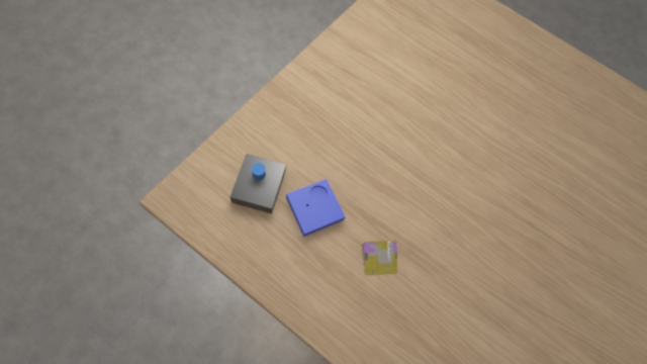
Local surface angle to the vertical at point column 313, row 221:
90°
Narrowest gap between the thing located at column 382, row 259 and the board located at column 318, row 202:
5 centimetres
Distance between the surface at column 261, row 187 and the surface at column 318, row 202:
10 centimetres
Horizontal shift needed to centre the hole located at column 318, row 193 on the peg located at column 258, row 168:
11 centimetres
